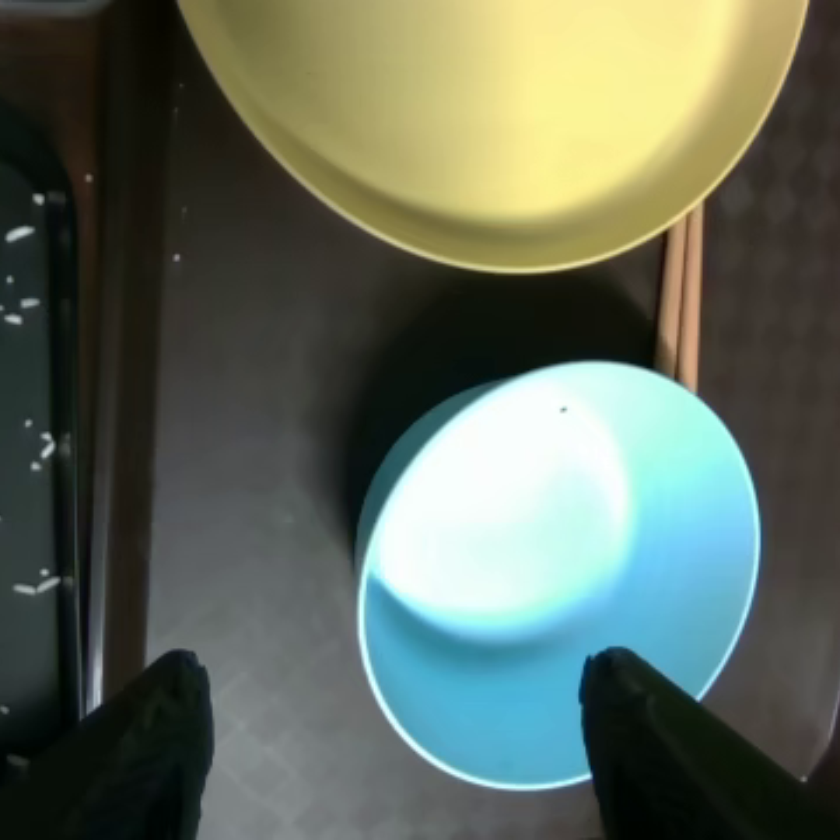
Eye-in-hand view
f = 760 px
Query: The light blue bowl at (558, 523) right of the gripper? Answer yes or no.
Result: yes
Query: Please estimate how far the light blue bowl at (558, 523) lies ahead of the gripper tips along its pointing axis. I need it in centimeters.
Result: 13.9 cm
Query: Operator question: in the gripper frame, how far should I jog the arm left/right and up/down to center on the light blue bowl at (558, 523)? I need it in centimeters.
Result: 5.6 cm right; 6.8 cm down
